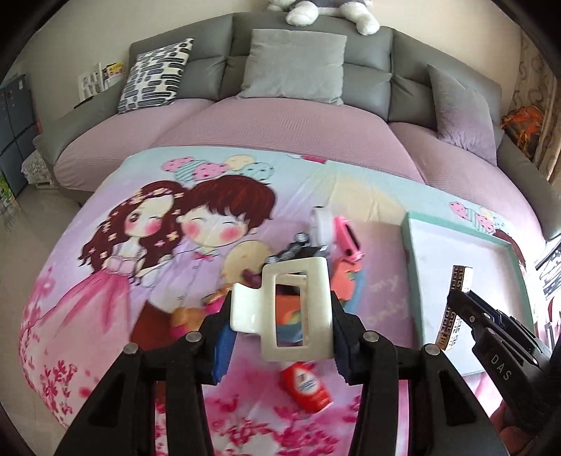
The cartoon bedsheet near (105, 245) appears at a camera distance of 24.6 centimetres.
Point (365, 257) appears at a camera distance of 26.0 centimetres.
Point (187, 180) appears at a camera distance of 33.3 centimetres.
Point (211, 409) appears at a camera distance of 14.6 centimetres.
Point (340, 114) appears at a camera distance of 59.8 centimetres.
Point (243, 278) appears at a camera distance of 23.8 centimetres.
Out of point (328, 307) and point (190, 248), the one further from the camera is point (190, 248).
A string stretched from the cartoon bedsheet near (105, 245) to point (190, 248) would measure 15.1 centimetres.
